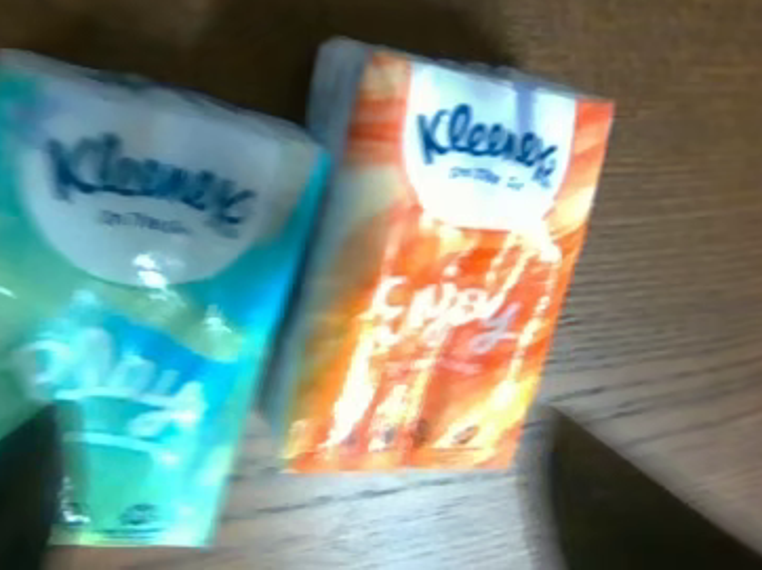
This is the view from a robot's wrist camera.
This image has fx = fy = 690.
What's the span of the orange pack at (466,141) along its longest direction, in cm? Reply in plain English.

The estimated length of the orange pack at (466,141) is 7.0 cm.

What's the camera's distance to the teal pack at (129,202), in cm? Reply in plain English.

The distance from the camera to the teal pack at (129,202) comes out to 9.1 cm.

Work out how far the orange pack at (466,141) is from the teal pack at (129,202). Give it in cm. Reply in plain English.

Measured in 3D, the distance from the orange pack at (466,141) to the teal pack at (129,202) is 5.3 cm.

